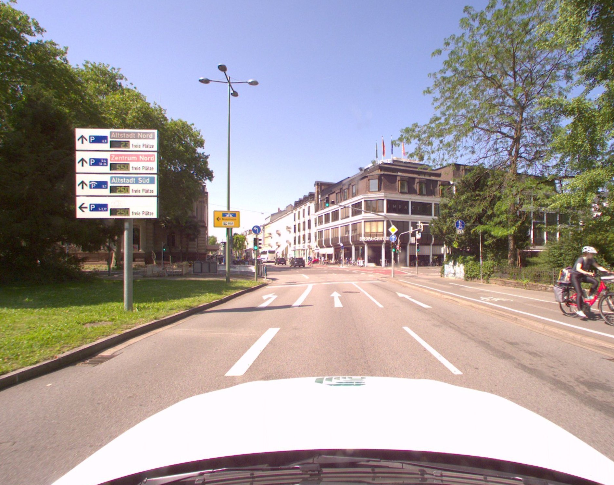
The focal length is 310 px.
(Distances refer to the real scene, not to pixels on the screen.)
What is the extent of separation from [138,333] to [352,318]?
484 cm

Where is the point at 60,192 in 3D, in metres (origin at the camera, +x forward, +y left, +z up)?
(13.42, 9.52, 1.87)

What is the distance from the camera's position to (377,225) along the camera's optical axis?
49.0 m

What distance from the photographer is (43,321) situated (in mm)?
7231

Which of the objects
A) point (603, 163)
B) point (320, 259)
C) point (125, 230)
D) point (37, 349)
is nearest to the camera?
point (37, 349)

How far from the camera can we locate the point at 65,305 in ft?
31.0

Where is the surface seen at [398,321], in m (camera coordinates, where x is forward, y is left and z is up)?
(7.48, -2.30, -1.92)

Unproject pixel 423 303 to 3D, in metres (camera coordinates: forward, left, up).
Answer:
(10.77, -4.18, -2.14)

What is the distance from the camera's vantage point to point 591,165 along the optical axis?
1055 centimetres

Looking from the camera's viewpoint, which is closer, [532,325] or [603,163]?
[532,325]

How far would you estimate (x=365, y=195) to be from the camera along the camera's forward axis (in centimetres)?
4944

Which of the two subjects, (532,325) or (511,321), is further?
(511,321)

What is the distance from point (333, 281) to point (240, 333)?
1584cm

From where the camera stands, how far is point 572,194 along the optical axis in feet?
34.8

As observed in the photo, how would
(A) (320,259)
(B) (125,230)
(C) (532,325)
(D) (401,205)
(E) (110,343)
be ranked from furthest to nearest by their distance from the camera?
1. (A) (320,259)
2. (D) (401,205)
3. (B) (125,230)
4. (C) (532,325)
5. (E) (110,343)

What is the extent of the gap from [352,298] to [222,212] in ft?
35.1

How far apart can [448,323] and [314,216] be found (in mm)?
67023

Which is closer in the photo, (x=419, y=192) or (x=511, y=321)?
(x=511, y=321)

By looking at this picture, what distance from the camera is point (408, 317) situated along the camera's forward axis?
8.07 metres

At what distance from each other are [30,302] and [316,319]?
28.6 feet

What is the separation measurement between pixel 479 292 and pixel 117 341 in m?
12.8

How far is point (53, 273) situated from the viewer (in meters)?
16.3

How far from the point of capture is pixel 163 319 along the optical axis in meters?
8.04
